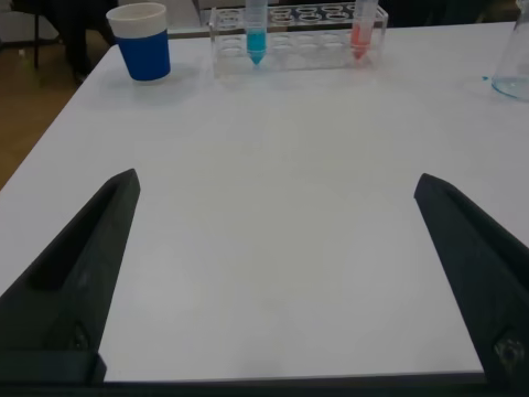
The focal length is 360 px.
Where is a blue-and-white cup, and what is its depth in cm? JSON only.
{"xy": [138, 20], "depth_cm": 43.6}
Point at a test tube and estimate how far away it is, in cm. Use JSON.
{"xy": [256, 38], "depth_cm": 48.7}
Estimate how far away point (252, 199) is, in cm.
32.3
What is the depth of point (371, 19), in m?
0.473
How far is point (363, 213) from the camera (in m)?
0.304
